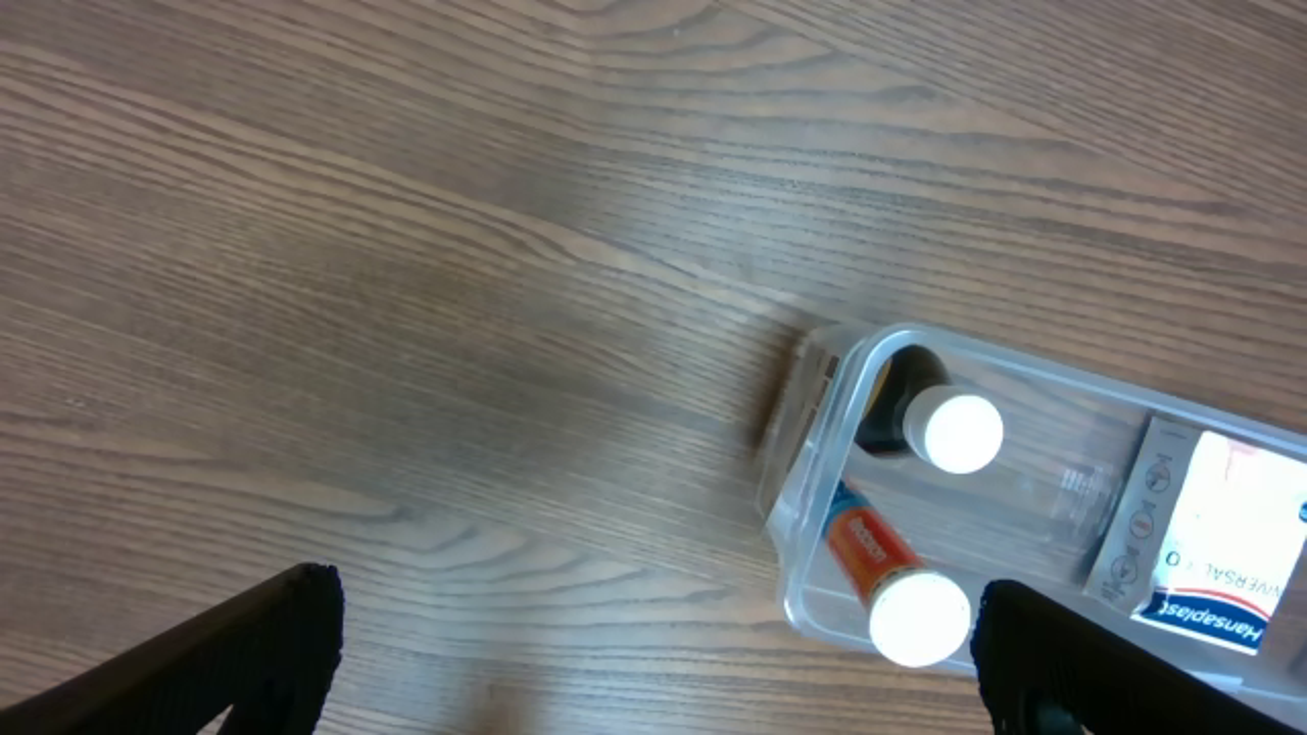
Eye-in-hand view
To fit around the white cap at pixel (950,419), the fingers should spread 4 cm.
